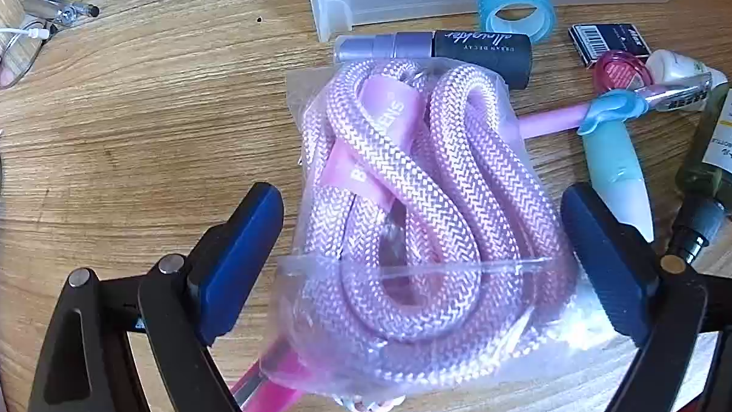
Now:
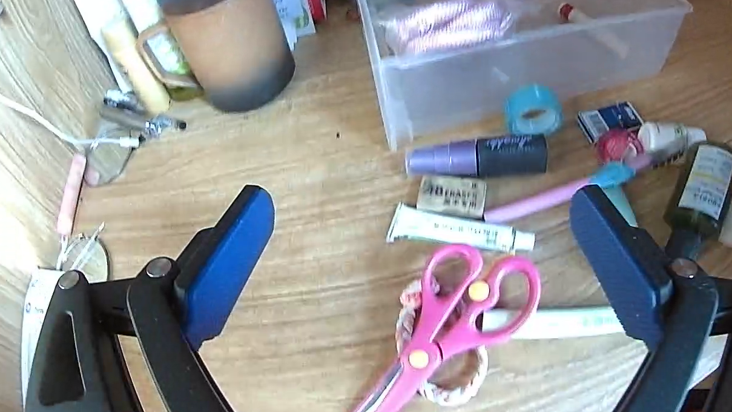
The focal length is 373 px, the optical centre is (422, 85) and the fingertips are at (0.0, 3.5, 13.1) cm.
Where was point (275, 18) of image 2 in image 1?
out of view
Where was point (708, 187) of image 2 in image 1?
out of view
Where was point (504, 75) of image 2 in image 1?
out of view
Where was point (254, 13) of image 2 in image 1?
out of view
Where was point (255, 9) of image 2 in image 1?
out of view
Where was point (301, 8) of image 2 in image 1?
out of view
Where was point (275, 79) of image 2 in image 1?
out of view
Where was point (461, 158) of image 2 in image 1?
[409, 51]
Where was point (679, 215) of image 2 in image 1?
[698, 176]
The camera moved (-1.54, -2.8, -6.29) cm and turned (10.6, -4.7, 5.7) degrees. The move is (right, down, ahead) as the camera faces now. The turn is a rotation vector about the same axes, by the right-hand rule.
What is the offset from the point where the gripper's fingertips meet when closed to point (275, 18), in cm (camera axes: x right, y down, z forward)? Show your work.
Same point in image 1: out of view, so can't triangulate
Depth ≈ 27.4 cm
Right of the camera ≈ -11.6 cm
Down from the camera ≈ -5.3 cm
From the fingertips = (right, down, depth) − fingertips = (-11.6, -5.3, 27.4) − (0.0, 3.5, 13.1) = (-11.6, -8.8, 14.3) cm
Between the fingers? no
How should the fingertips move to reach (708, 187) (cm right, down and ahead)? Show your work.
Same point in image 1: out of view, so can't triangulate
Depth ≈ 16.0 cm
Right of the camera ≈ 16.3 cm
Down from the camera ≈ 5.8 cm
From the fingertips = (right, down, depth) − fingertips = (16.3, 5.8, 16.0) − (0.0, 3.5, 13.1) = (16.3, 2.3, 2.9) cm
Between the fingers? no
